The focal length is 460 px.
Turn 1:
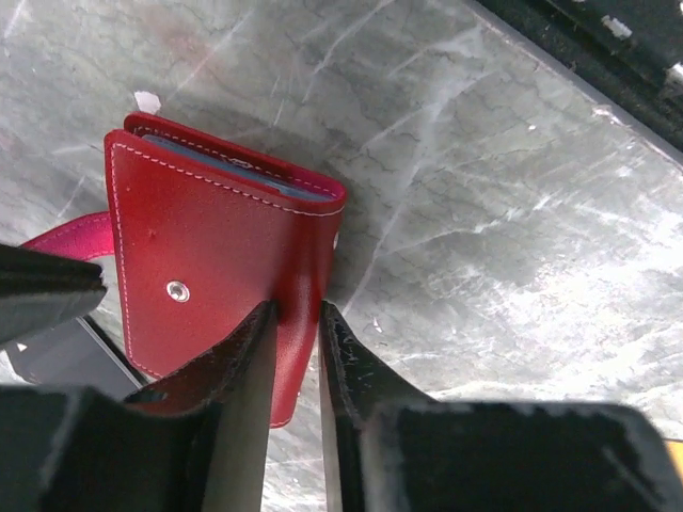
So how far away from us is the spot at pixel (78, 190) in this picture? It's about 17.5 cm away.
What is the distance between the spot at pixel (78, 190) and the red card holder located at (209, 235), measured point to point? Approximately 7.7 cm.
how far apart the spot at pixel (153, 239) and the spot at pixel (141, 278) 2.0 cm or so.
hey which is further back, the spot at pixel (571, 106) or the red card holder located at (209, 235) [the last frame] The red card holder located at (209, 235) is further.
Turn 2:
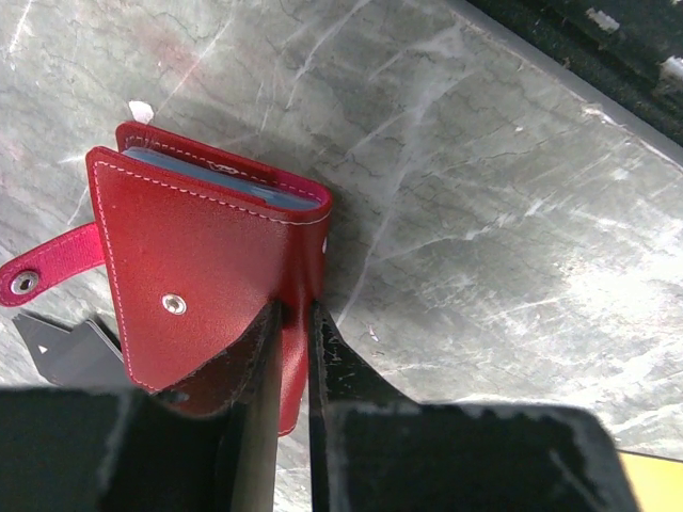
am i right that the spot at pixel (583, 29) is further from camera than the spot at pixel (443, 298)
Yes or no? no
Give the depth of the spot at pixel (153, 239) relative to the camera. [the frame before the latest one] About 14.4 cm.
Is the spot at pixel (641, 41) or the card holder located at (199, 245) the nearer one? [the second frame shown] The spot at pixel (641, 41) sits closer.
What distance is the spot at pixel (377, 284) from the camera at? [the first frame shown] It's about 14.7 cm away.
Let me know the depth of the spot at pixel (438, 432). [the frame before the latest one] Somewhere near 3.3 cm.
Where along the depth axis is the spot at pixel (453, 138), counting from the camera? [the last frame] Around 10.9 cm.
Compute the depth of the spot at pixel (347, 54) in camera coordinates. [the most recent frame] It's roughly 10.9 cm from the lens.
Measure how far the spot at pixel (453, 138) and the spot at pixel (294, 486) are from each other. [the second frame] approx 19.2 cm
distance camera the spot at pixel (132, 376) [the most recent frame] 18.9 cm from the camera.
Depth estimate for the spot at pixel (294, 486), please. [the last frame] That's 22.7 cm.
